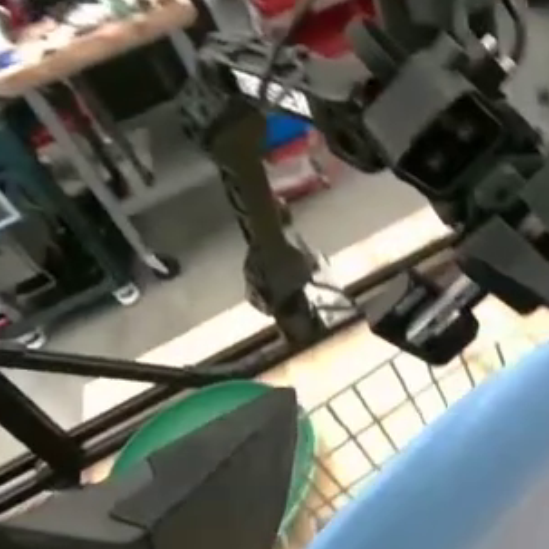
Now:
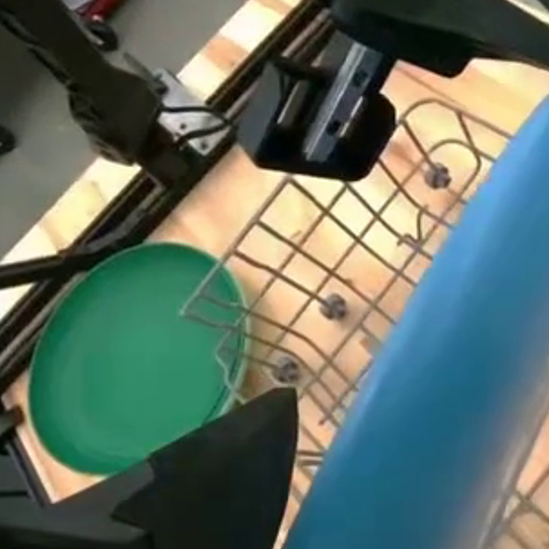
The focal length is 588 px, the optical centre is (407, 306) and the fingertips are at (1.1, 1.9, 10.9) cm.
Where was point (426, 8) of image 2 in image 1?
[512, 265]
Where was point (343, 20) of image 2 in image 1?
[461, 260]
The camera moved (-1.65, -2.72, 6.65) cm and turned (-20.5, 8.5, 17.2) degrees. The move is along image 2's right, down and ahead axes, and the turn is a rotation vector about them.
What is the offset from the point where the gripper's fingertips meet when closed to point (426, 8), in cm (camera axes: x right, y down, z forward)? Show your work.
In image 1: (512, 265)
Lens distortion: small
With the camera's turn undone = (512, 265) rotated by (20.5, -8.5, -17.2) degrees = (378, 24)
Disparity in x = 378 - 426 = -48 px
Pixels from centre = 378 - 407 = -29 px
Depth = (focal length * move right - pixels from centre * move ahead) / disparity = (588 * (-1.65) - (-29) * 6.65) / (-48) = (-970.2 - (-192.85)) / (-48) = -777.35 / (-48) = 16.2 cm
Right of the camera = (x - centre x) * depth / focal length = (426 - 407) * 16.2 / 588 = 0.5 cm
Down from the camera = (y - centre y) * depth / focal length = (8 - 306) * 16.2 / 588 = -8.2 cm
Offset = (right, down, depth) - fingertips = (0.5, -8.2, 16.2) - (1.1, 1.9, 10.9) = (-0.6, -10.1, 5.3) cm
Between the fingers? no
